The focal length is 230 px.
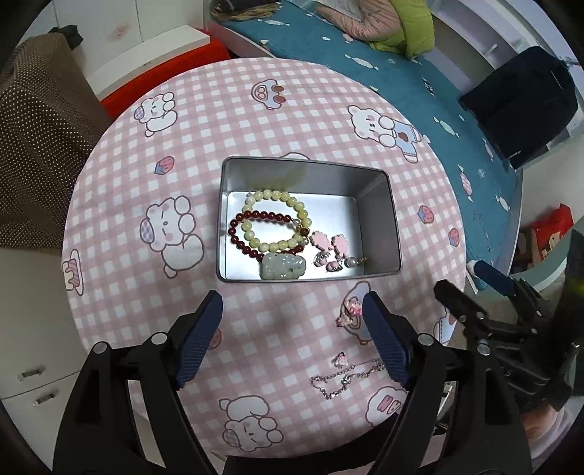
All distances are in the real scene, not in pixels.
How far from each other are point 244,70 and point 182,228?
0.840 ft

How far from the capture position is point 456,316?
0.122 meters

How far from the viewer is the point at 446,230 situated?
0.898 ft

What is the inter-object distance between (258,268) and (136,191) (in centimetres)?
16.2

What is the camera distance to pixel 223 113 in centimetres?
24.4

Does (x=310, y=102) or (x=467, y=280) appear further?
(x=467, y=280)

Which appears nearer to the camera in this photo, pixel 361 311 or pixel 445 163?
pixel 361 311

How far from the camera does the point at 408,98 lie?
2.537ft

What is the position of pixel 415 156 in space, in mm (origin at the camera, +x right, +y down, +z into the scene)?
(189, -122, 293)

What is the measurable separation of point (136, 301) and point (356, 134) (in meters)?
0.332

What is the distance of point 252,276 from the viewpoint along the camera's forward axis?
206 millimetres

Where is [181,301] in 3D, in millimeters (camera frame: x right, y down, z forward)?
(-105, 63, 188)

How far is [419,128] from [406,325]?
3.025ft

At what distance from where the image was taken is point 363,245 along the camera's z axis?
23.4 centimetres

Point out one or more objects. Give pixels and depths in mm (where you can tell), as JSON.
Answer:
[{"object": "pale green carved pendant", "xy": [283, 267], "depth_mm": 206}, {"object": "open rectangular metal tin", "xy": [380, 219], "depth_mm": 202}, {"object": "round tabletop", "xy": [120, 227], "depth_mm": 189}, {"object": "silver chain", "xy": [347, 378]}, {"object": "pale yellow bead bracelet", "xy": [300, 206]}, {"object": "small pink charm", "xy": [352, 312], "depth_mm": 214}]

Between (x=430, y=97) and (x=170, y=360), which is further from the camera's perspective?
(x=430, y=97)

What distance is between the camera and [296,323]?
205 millimetres

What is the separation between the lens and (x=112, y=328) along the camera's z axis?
162 mm
